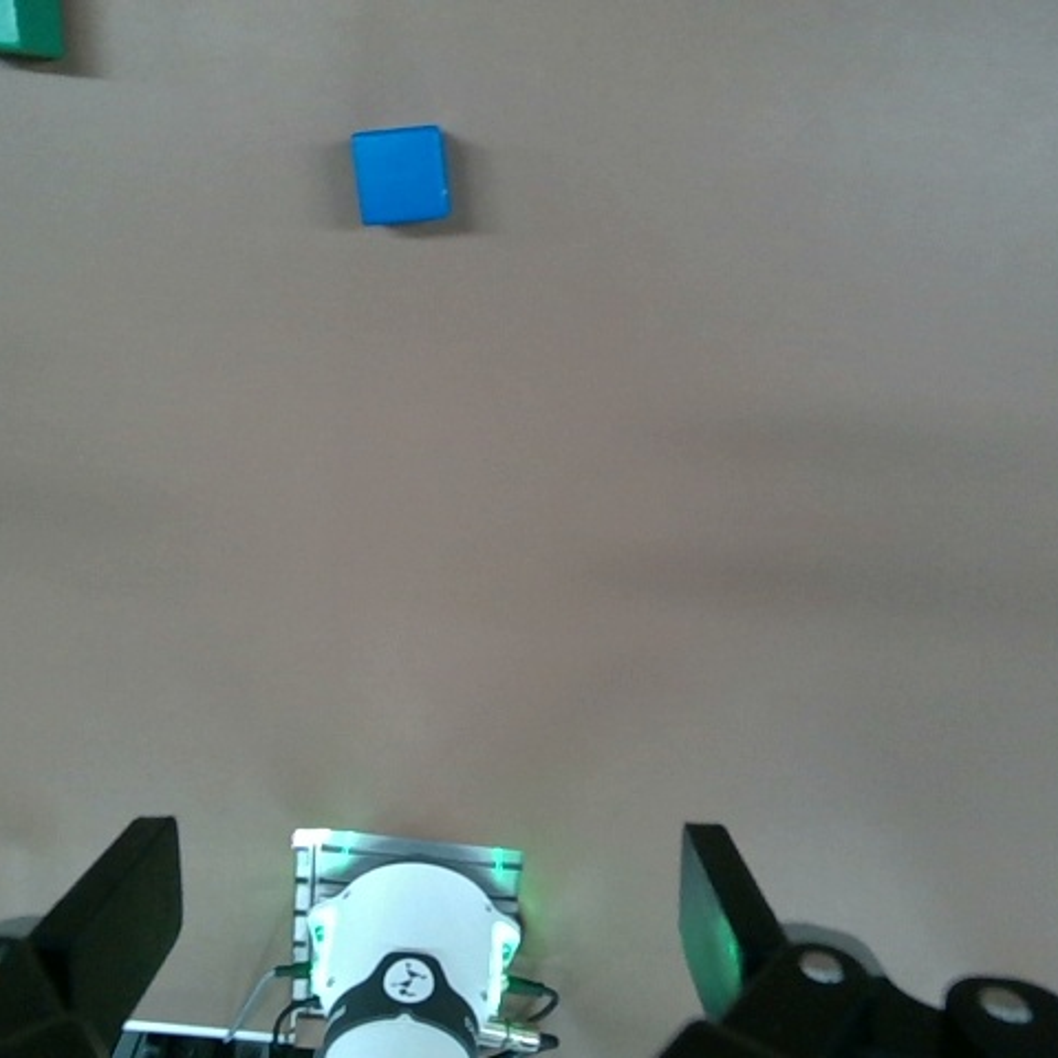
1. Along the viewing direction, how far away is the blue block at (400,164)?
47.9 cm
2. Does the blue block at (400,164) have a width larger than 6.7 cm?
no
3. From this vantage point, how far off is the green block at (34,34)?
46.7 cm
